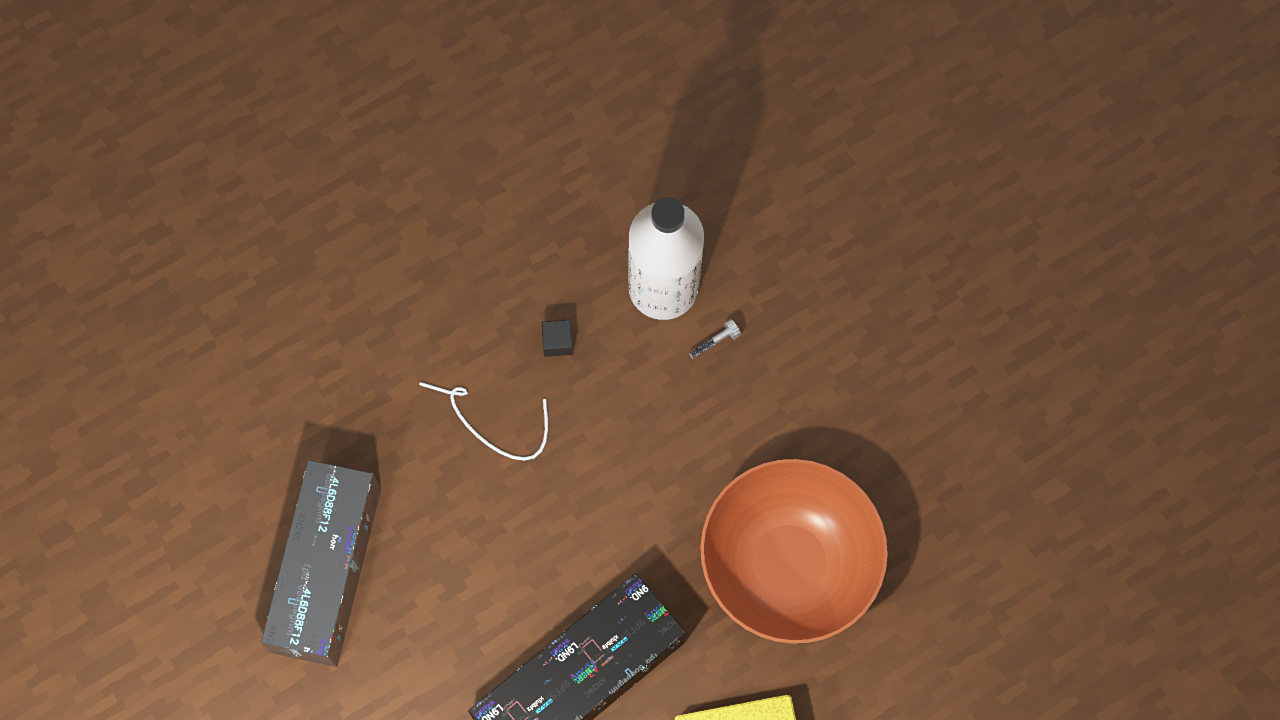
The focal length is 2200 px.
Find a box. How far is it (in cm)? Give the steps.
Position in the image: (321, 563)
Opposite edges: (298, 658), (345, 468)
Span in the image = √((345 - 298)² + (658 - 468)²) = 196 px
Physical span ≈ 18.1 cm
Distance from the camera = focal length · physical span / span in the image = 2200 · 18.1 / 196 = 203.2 cm
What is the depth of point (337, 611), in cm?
201.8
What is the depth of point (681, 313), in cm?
216.8
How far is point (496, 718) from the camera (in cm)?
199.7
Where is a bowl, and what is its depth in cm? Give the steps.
Position in the image: (794, 551)
Opposite edges: (701, 551), (886, 551)
Span in the image = 886 - 701 = 185 px
Physical span ≈ 17.4 cm
Distance from the camera = focal length · physical span / span in the image = 2200 · 17.4 / 185 = 206.9 cm
